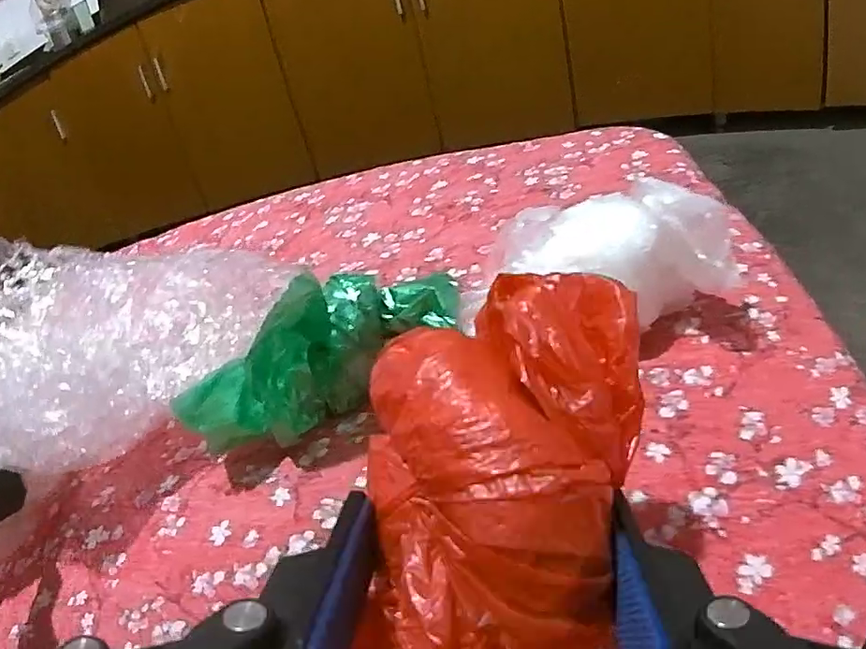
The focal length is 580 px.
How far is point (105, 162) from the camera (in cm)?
141.1
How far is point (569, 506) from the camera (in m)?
0.091
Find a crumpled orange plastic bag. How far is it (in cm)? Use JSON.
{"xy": [501, 468], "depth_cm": 9.2}
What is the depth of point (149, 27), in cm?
116.0
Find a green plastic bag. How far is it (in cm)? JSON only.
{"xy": [314, 354], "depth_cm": 19.7}
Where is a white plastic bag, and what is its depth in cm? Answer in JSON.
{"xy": [632, 242], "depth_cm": 19.5}
